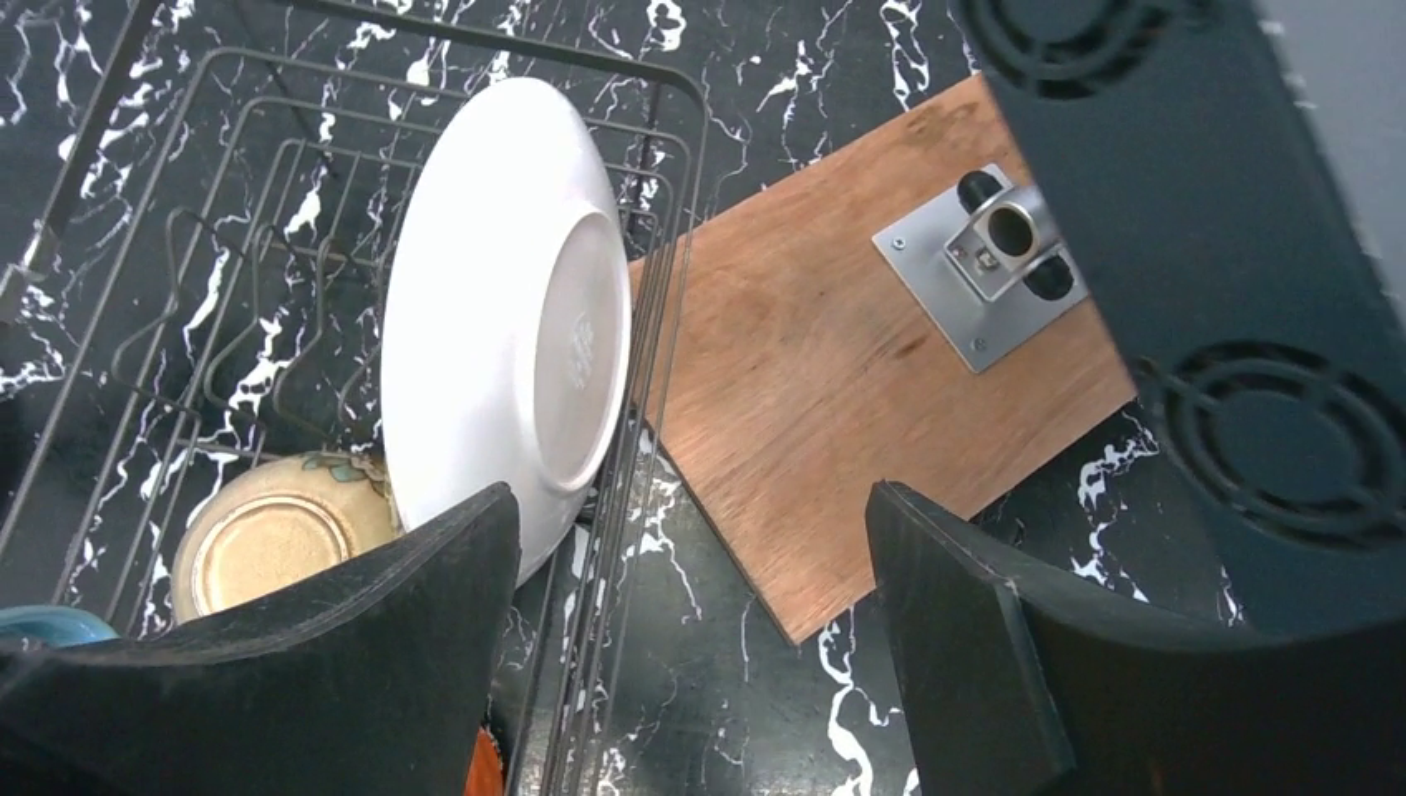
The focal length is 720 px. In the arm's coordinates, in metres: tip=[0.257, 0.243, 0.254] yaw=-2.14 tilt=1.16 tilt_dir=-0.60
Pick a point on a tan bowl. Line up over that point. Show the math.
Tan bowl: pixel (300, 514)
Spot straight below the gripper: (662, 567)
Offset right in the picture: about -0.147 m
Offset up in the picture: about 0.015 m
Picture right, in the arm's axes = (cos(yaw), sin(yaw)) = (cos(-2.14), sin(-2.14)) = (-0.539, -0.842)
Picture up, in the arm's axes = (-sin(yaw), cos(yaw)) = (0.842, -0.539)
Move = offset right * picture right + offset up * picture up = -0.147 * (-0.539, -0.842) + 0.015 * (0.842, -0.539) = (0.092, 0.116) m
Target = tip + move = (0.257, 0.243) + (0.092, 0.116) = (0.349, 0.359) m
Length of the move = sqrt(0.092^2 + 0.116^2) = 0.148 m
Lined up already (within 0.02 m)? 0.148 >= 0.02, so no
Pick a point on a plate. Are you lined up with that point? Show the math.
Plate: pixel (504, 335)
Spot straight below the gripper: (662, 567)
Offset right in the picture: about -0.054 m
Offset up in the picture: about 0.059 m
Picture right, in the arm's axes = (cos(yaw), sin(yaw)) = (cos(-2.14), sin(-2.14)) = (-0.539, -0.842)
Picture up, in the arm's axes = (-sin(yaw), cos(yaw)) = (0.842, -0.539)
Move = offset right * picture right + offset up * picture up = -0.054 * (-0.539, -0.842) + 0.059 * (0.842, -0.539) = (0.079, 0.014) m
Target = tip + move = (0.257, 0.243) + (0.079, 0.014) = (0.336, 0.257) m
Length of the move = sqrt(0.079^2 + 0.014^2) = 0.080 m
Lined up (within 0.02 m)? 0.080 >= 0.02, so no
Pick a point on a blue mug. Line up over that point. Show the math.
Blue mug: pixel (60, 626)
Spot straight below the gripper: (662, 567)
Offset right in the picture: about -0.238 m
Offset up in the picture: about -0.027 m
Picture right, in the arm's axes = (cos(yaw), sin(yaw)) = (cos(-2.14), sin(-2.14)) = (-0.539, -0.842)
Picture up, in the arm's axes = (-sin(yaw), cos(yaw)) = (0.842, -0.539)
Move = offset right * picture right + offset up * picture up = -0.238 * (-0.539, -0.842) + (-0.027) * (0.842, -0.539) = (0.106, 0.215) m
Target = tip + move = (0.257, 0.243) + (0.106, 0.215) = (0.363, 0.458) m
Length of the move = sqrt(0.106^2 + 0.215^2) = 0.240 m
Lined up already (within 0.02 m)? 0.240 >= 0.02, so no
